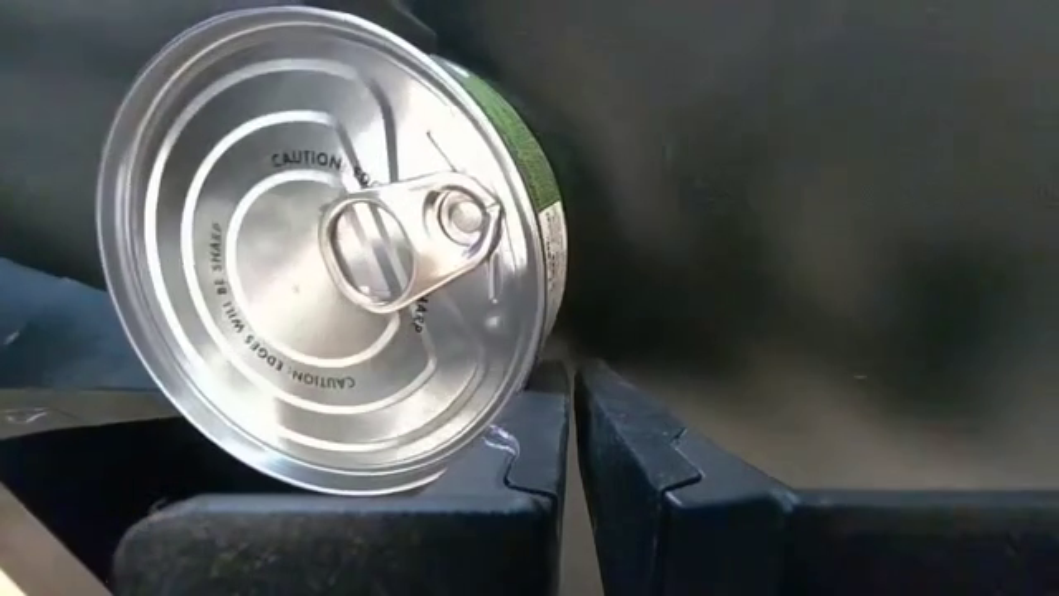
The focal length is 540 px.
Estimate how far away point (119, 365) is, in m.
0.12
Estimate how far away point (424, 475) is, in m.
0.11
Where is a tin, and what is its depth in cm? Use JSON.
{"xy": [333, 224], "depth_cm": 10.4}
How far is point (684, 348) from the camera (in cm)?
12.3
